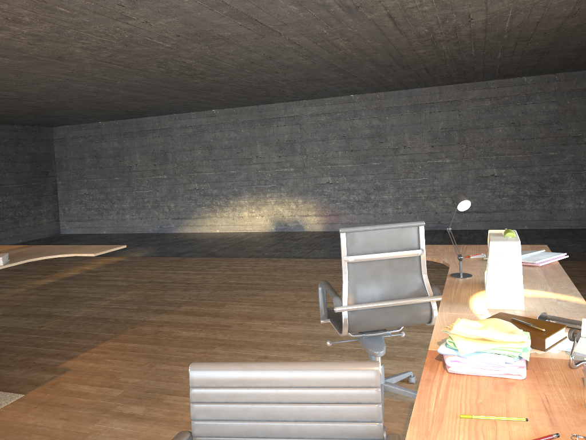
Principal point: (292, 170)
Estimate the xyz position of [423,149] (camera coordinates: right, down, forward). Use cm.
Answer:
(238, -38, 923)

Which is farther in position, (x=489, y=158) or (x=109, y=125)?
(x=109, y=125)

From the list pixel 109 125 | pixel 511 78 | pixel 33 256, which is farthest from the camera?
pixel 109 125

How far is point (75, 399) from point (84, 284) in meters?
3.37

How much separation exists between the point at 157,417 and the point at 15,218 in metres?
9.94

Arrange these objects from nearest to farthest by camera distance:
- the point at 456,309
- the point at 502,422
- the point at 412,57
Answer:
the point at 502,422
the point at 456,309
the point at 412,57

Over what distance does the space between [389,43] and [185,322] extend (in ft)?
11.2

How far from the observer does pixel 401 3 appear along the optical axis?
392 centimetres

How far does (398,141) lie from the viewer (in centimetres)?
938

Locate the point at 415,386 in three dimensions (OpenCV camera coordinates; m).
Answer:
(0.72, 1.26, 2.95)

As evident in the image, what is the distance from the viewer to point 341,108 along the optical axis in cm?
973

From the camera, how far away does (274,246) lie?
852 centimetres

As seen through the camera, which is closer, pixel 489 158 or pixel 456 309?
pixel 456 309

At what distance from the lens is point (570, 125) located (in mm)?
8380

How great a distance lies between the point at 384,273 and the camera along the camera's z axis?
2537 millimetres

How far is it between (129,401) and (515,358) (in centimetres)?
242

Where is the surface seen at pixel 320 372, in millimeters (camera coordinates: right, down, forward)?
(66, 492, 1235)

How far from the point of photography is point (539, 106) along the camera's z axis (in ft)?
28.0

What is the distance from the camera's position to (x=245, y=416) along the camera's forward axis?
49.4 inches

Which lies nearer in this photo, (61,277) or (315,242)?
(61,277)

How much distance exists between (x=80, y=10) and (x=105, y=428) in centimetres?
272

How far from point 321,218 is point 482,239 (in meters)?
3.15

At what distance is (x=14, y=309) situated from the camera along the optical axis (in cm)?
525
